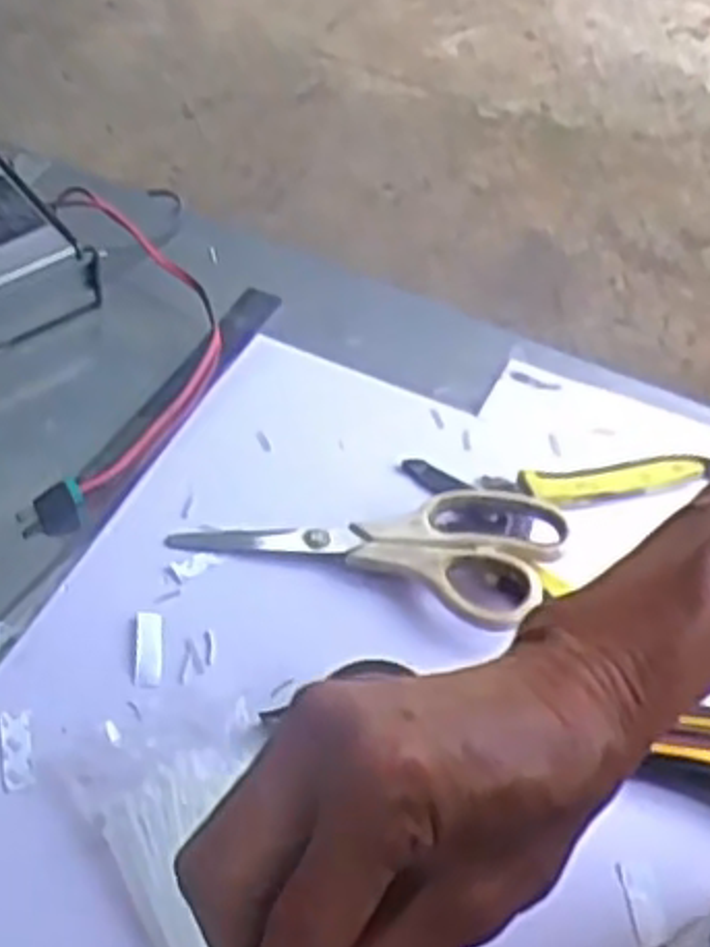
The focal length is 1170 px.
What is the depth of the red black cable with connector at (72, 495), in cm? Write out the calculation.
Edge pixels: (92, 190), (54, 538)
Actual size ≈ 19.5 cm
Apparent size = √((92 - 54)² + (538 - 190)²) = 350 px
Depth = focal length · actual size / apparent size = 1170 · 19.5 / 350 = 65.2 cm
